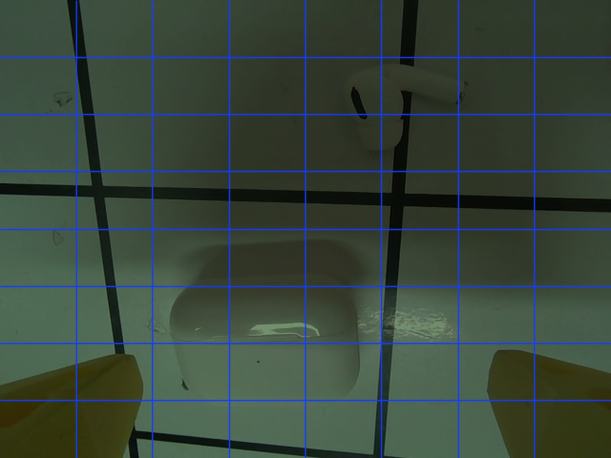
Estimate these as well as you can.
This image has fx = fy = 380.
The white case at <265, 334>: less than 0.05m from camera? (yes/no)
No.
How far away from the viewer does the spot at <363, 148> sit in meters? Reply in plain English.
Looks like 0.11m.
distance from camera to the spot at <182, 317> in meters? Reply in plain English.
Close to 0.12m.
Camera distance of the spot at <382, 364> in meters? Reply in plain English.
Looks like 0.13m.
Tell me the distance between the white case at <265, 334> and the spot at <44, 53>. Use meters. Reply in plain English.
About 0.11m.
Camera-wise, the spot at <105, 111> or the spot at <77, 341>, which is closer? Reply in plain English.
The spot at <105, 111> is closest.
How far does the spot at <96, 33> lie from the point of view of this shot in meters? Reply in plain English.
About 0.11m from the camera.
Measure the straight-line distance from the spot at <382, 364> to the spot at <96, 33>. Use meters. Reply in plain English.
Around 0.14m.
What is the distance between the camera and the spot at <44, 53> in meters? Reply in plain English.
That's 0.12m.
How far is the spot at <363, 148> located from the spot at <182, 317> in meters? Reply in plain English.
roughly 0.08m
